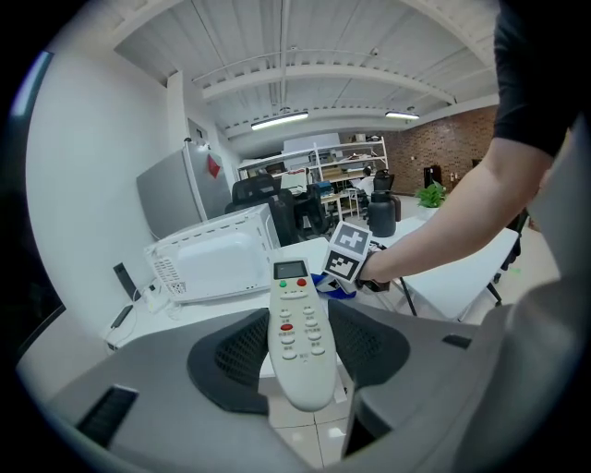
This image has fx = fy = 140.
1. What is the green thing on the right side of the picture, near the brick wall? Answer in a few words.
A leafy green plant
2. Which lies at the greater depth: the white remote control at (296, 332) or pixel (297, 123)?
pixel (297, 123)
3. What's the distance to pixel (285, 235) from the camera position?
1.0 metres
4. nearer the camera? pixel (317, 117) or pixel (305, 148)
pixel (317, 117)
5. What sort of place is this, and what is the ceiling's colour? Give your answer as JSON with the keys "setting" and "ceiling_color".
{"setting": "indoor workspace", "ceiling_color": "white"}
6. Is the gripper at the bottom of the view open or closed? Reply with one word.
Closed
